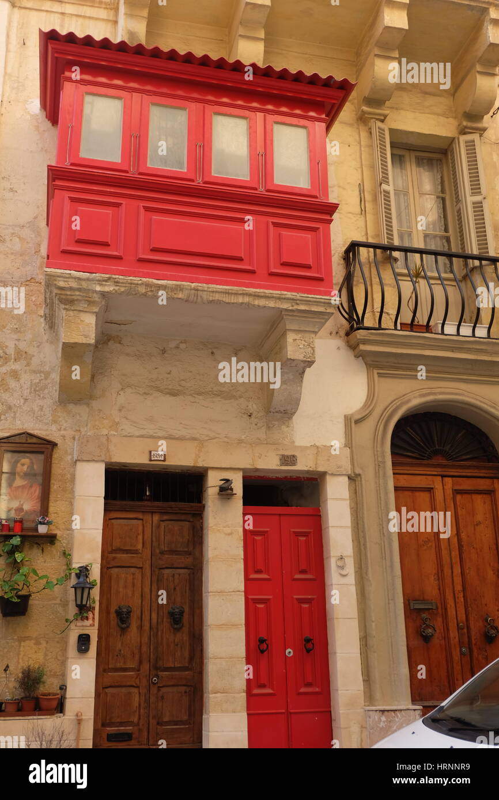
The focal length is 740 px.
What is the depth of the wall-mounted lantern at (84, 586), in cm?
646.9
